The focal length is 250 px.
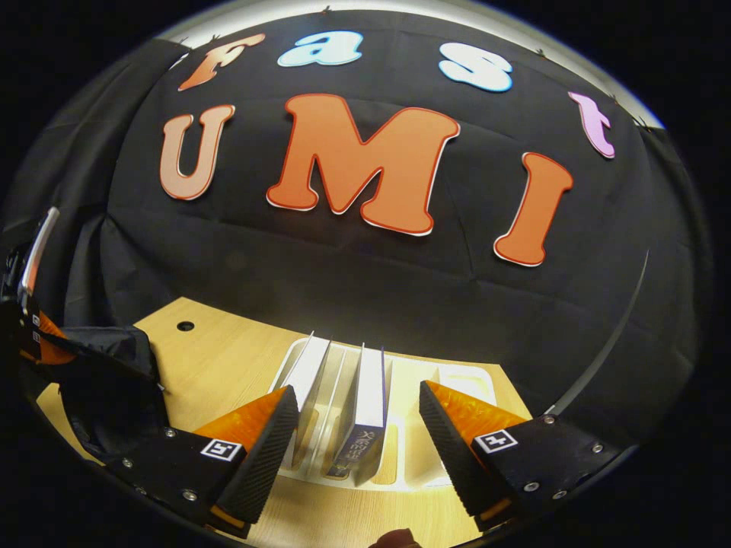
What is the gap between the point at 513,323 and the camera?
0.523 metres

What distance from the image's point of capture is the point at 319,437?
0.310m

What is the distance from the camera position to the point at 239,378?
41.4 cm

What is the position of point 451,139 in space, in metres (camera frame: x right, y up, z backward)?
(0.165, 0.287, -0.374)

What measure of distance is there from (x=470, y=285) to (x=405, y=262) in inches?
6.12

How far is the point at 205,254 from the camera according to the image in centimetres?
53.8

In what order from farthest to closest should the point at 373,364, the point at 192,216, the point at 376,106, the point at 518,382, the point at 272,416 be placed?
the point at 518,382 → the point at 192,216 → the point at 376,106 → the point at 373,364 → the point at 272,416

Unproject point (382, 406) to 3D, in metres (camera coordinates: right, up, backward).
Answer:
(0.019, -0.145, -0.203)

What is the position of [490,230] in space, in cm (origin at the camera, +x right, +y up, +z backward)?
(25.3, 9.9, -43.9)

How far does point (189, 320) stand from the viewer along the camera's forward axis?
0.580 m

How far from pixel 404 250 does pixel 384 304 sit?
149 millimetres

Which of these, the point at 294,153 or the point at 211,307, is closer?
the point at 294,153

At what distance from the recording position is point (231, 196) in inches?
18.10

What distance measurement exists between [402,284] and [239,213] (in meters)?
0.400

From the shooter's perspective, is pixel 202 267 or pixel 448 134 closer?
pixel 448 134

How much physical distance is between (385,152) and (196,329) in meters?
0.684

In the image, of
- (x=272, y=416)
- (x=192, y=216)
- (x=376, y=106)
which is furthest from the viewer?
(x=192, y=216)

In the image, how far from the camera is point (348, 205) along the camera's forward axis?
0.441m

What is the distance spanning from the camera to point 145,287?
0.633 meters

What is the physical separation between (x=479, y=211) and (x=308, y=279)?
396 millimetres

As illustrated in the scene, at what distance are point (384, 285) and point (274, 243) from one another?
0.259 m

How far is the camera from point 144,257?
1.890ft

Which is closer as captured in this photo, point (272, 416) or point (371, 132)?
point (272, 416)
